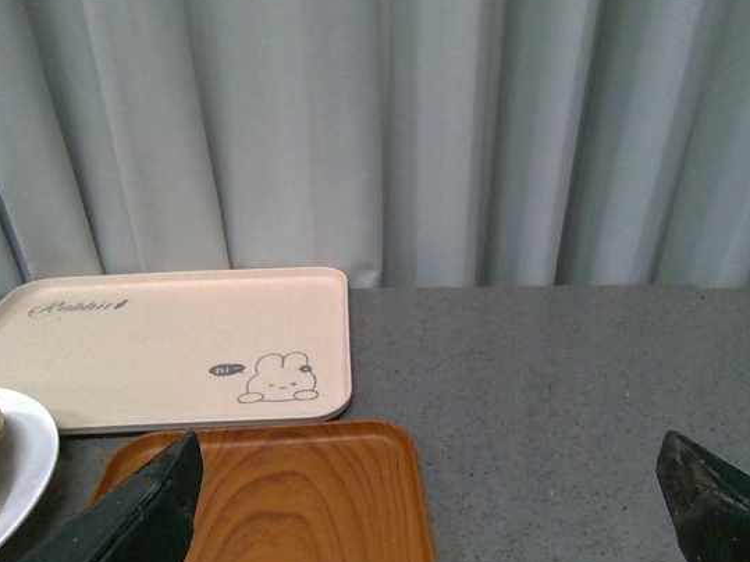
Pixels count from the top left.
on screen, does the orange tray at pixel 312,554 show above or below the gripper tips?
below
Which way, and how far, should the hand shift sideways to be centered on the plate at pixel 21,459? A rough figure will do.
left: 26 centimetres
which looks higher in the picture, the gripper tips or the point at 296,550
the gripper tips
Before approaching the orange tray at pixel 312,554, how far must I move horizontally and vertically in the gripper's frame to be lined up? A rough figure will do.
left: 5 centimetres and down: 23 centimetres
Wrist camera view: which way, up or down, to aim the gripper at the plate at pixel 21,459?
down
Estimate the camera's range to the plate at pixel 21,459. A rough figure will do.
around 39 centimetres
